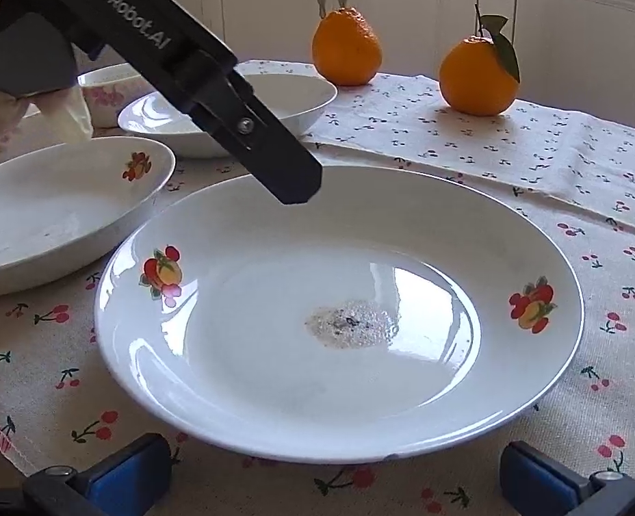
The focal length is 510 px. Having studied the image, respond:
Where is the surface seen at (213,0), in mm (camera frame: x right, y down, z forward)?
(-312, -781, 1374)

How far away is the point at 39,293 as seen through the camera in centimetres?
22.9

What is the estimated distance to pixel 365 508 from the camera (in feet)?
0.441

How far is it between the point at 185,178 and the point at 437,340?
22.8 centimetres

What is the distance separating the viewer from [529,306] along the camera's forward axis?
0.188 meters

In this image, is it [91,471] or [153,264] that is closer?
[91,471]

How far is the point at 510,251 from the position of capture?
0.696ft

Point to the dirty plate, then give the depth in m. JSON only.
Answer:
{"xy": [339, 310], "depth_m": 0.208}

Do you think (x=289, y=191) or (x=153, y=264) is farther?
(x=153, y=264)

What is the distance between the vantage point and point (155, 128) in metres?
0.417

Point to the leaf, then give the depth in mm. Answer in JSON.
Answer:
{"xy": [504, 54], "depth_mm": 433}

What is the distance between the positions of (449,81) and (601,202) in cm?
21.4

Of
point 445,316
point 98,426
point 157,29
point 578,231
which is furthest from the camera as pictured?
point 578,231

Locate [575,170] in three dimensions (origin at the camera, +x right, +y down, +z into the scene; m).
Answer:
(0.200, -0.074, 0.360)

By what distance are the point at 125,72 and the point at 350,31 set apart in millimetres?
249

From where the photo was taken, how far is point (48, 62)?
0.156 metres

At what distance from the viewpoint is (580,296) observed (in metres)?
0.167

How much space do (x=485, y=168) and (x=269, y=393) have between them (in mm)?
264

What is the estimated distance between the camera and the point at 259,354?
0.615 feet
